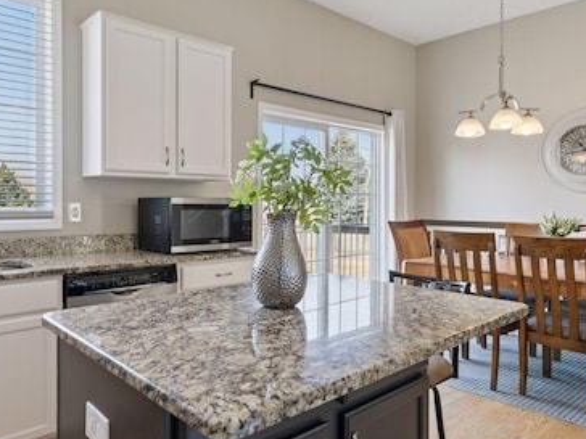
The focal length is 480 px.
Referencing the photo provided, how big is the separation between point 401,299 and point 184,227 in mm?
1615

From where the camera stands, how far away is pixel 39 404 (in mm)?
2211

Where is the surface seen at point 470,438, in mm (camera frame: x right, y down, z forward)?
(910, 1126, 2588)

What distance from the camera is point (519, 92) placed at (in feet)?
16.2

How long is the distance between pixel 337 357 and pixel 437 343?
271mm

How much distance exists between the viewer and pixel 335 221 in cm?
474

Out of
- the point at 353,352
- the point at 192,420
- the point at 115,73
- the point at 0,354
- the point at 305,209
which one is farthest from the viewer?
the point at 115,73

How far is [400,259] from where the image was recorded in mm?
4192

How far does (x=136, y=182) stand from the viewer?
3151mm

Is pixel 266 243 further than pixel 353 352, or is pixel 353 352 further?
pixel 266 243

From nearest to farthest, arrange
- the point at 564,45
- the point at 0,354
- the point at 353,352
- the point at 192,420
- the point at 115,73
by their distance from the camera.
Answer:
the point at 192,420, the point at 353,352, the point at 0,354, the point at 115,73, the point at 564,45

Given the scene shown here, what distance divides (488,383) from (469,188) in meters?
2.50

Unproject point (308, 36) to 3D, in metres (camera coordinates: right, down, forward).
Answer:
(0.13, -1.65, 4.31)

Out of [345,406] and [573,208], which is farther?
[573,208]

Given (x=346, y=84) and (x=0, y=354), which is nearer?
(x=0, y=354)

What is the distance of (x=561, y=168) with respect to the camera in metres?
4.65

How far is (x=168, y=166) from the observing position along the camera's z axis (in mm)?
2978

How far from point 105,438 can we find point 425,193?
16.5 ft

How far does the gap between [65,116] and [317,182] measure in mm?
2026

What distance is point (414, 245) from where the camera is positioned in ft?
14.3

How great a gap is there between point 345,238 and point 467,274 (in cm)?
161

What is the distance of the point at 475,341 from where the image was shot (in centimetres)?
424

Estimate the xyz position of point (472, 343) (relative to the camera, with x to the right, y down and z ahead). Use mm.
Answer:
(1518, 1052, 4256)
